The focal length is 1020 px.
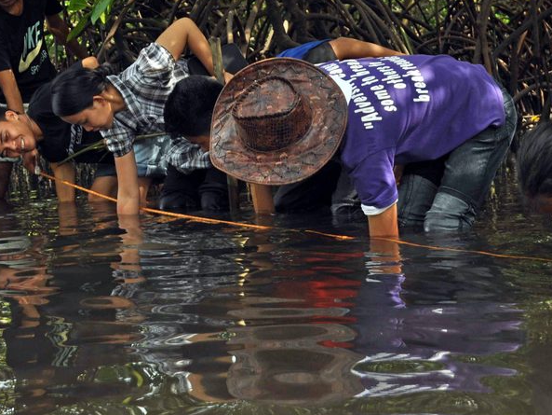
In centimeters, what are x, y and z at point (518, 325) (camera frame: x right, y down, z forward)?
(48, 23, 200)

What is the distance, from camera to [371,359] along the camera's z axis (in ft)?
5.94

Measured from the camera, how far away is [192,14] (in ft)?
17.1

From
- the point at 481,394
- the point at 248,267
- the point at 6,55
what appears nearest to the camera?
the point at 481,394

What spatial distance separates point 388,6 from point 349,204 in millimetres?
2722

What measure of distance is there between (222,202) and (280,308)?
6.75 feet

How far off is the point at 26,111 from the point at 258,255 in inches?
85.2

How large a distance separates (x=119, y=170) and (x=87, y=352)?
201 centimetres

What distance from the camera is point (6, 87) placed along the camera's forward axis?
4513 mm

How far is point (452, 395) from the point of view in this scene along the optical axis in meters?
1.58

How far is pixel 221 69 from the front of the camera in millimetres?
3775

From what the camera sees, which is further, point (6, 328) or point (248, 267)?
point (248, 267)

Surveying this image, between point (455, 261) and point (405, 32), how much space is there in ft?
9.36

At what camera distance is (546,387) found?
1.60 meters

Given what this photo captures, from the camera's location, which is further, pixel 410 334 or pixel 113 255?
pixel 113 255

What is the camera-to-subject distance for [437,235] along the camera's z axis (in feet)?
10.4

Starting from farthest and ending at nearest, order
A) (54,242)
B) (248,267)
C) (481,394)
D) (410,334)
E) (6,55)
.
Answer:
(6,55), (54,242), (248,267), (410,334), (481,394)

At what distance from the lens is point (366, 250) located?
2959 millimetres

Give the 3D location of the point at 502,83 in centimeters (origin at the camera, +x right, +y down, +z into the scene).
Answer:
(120, -66, 537)

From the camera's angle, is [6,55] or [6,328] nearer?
[6,328]

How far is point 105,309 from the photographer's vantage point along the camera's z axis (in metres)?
2.35

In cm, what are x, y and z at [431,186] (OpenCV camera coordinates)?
(53, -7, 348)

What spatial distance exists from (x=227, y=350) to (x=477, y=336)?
47 centimetres
